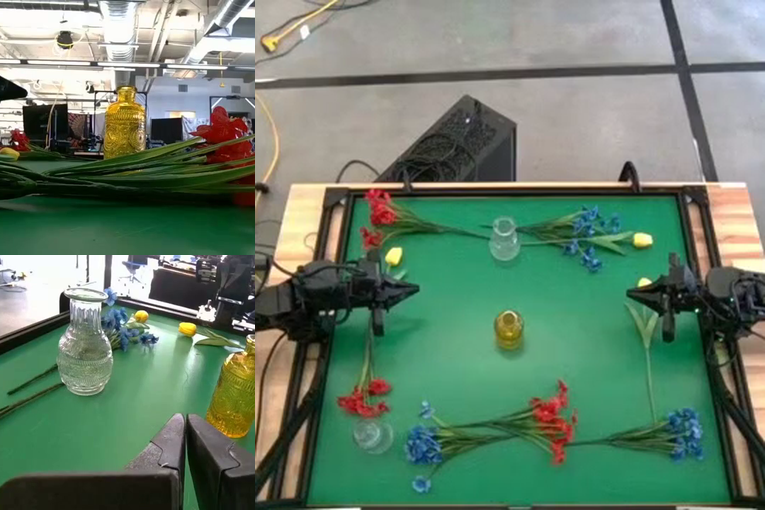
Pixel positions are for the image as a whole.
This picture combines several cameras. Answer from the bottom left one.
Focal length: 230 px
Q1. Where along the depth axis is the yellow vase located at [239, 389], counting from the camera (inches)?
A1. I'd say 10.0 in.

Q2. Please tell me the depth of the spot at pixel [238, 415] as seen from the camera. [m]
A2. The camera is 0.269 m from the spot at pixel [238, 415].

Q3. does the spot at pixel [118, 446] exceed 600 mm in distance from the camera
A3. No.

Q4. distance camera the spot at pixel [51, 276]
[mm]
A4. Around 4346 mm.

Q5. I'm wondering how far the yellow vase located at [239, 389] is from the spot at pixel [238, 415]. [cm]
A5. Estimated: 3.7 cm.

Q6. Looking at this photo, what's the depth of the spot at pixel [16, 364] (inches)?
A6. The spot at pixel [16, 364] sits about 15.1 in away.

